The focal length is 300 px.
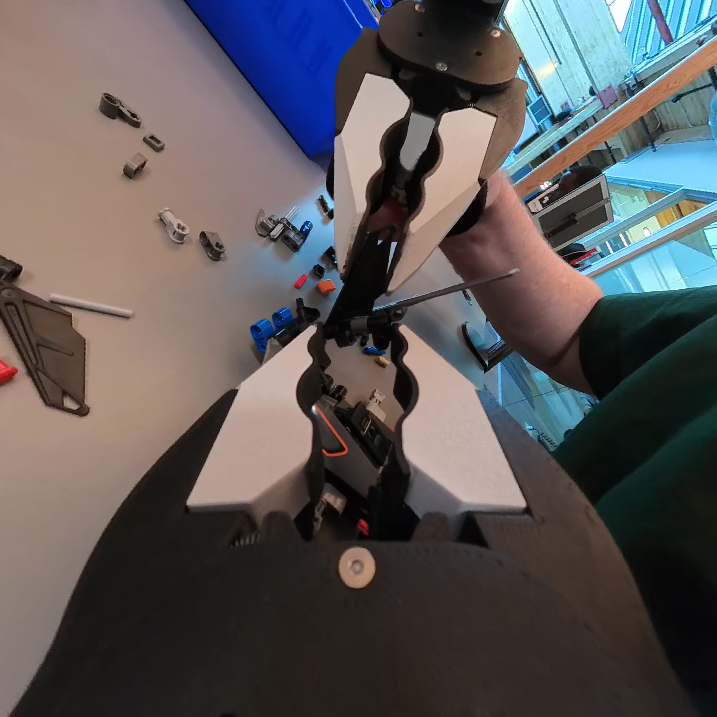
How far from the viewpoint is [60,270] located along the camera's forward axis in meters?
0.114

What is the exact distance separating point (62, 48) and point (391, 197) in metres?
0.185

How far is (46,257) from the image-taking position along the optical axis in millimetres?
113

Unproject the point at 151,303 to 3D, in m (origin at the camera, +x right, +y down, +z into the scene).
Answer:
(-0.092, -0.025, 0.134)

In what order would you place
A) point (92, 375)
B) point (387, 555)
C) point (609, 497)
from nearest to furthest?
point (387, 555)
point (92, 375)
point (609, 497)

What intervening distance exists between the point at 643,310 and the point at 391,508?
30.9 centimetres

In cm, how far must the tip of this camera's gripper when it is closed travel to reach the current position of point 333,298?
9.5

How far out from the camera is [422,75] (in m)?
0.145

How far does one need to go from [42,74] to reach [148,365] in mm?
151

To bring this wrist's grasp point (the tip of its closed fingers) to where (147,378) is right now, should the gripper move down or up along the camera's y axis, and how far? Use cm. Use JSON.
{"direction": "down", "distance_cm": 2.3}

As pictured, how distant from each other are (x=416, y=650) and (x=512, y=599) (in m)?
0.016

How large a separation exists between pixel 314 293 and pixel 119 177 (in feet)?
0.395

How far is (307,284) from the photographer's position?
222 millimetres

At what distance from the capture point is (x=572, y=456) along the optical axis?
244mm

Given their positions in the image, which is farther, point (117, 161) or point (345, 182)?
point (117, 161)

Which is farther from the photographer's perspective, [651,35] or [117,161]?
[651,35]

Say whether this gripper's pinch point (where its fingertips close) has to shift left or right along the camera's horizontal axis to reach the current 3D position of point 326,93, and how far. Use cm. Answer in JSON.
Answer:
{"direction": "left", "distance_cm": 2.8}

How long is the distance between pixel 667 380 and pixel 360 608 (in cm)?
28.5

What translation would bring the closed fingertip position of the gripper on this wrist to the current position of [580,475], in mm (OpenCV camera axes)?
(166, 103, 73)

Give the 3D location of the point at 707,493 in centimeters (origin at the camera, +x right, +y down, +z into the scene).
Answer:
(17.3, 6.7, 14.9)

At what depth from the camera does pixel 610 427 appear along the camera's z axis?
0.231 meters

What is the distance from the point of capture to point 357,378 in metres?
0.219

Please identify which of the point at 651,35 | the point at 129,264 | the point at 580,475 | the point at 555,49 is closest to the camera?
the point at 129,264

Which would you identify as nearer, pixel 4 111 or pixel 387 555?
pixel 387 555

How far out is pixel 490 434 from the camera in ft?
0.255

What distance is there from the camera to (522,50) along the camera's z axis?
4789 mm

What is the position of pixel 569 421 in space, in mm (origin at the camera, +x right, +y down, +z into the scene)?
(2878, 852, 4100)
